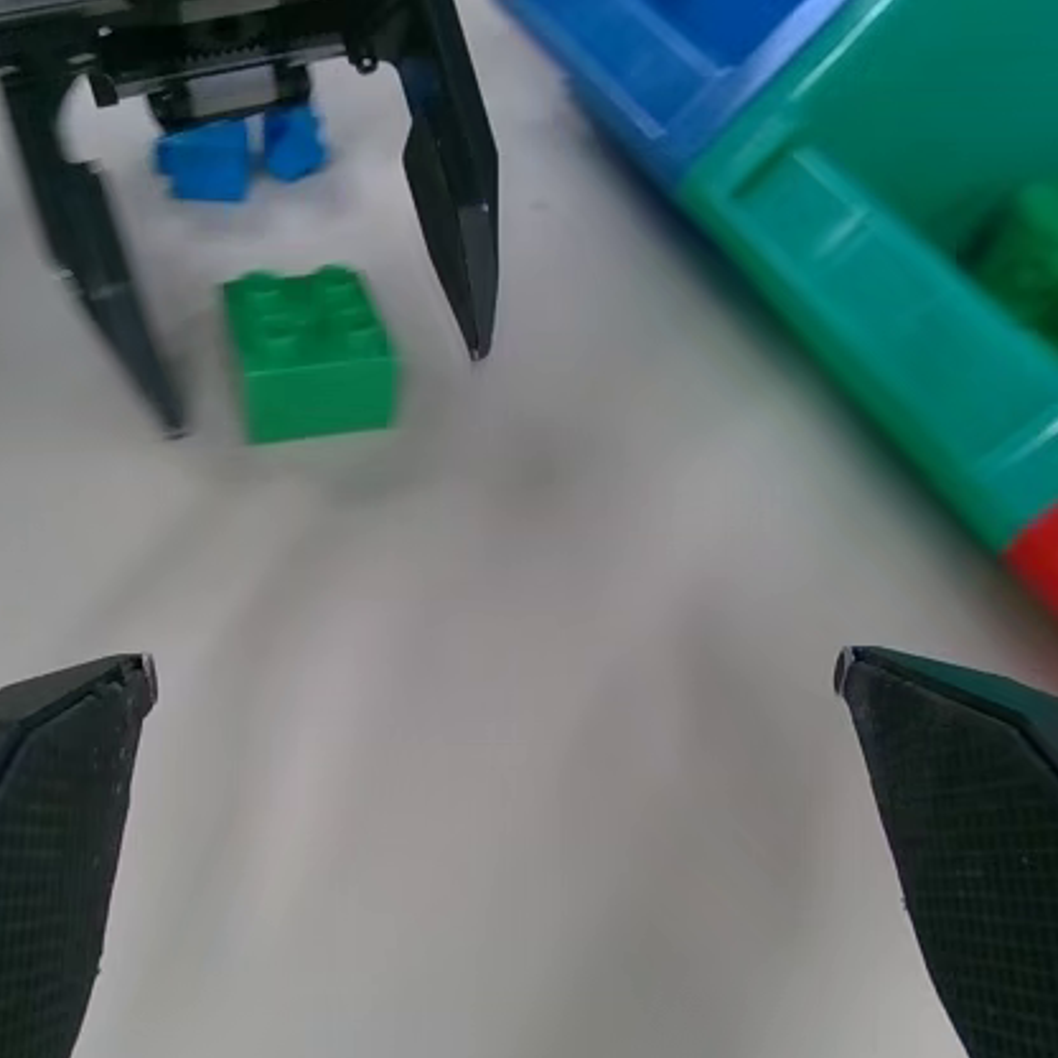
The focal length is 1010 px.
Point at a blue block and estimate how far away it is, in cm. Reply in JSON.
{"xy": [204, 161], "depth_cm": 25.2}
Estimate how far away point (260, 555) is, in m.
0.195
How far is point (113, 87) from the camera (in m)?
0.194
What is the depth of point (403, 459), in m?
0.214
